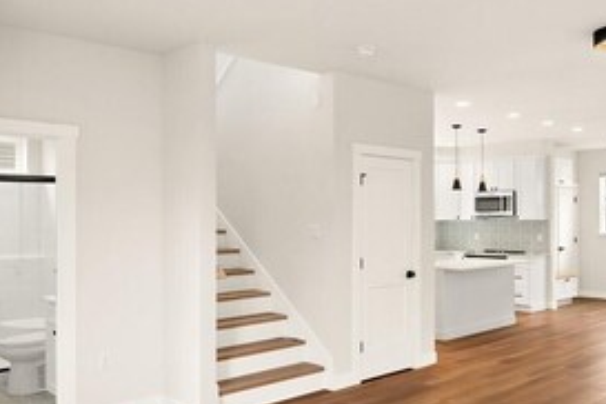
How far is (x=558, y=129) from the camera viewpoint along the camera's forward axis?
883cm

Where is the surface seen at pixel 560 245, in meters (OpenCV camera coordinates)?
(4.60, 0.80, 10.46)

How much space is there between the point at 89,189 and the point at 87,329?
39.4 inches

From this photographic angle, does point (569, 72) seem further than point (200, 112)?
Yes

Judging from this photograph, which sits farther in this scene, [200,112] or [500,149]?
[500,149]

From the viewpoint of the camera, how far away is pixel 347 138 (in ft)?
17.7

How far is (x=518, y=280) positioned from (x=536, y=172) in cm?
187

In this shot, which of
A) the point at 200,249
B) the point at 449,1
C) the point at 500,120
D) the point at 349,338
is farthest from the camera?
the point at 500,120

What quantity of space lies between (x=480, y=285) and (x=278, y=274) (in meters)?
3.54

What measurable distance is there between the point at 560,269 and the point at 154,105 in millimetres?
8315

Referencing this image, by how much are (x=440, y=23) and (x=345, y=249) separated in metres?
2.09

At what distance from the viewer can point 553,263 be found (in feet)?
32.6

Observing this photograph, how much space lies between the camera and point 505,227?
34.9ft

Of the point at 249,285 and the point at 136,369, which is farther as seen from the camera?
the point at 249,285

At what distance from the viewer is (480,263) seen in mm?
8127

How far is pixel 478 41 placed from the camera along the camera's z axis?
4.49 meters

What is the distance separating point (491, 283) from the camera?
824cm

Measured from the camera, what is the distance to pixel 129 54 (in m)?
4.73

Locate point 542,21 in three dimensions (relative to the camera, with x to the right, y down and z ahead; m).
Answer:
(1.60, -1.18, 4.03)

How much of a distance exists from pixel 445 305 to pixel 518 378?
210 cm

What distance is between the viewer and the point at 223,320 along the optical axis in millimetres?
5388

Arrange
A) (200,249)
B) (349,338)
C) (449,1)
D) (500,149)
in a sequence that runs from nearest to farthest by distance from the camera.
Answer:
(449,1) → (200,249) → (349,338) → (500,149)

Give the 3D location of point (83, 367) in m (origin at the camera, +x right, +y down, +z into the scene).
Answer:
(-1.55, 1.19, 4.29)
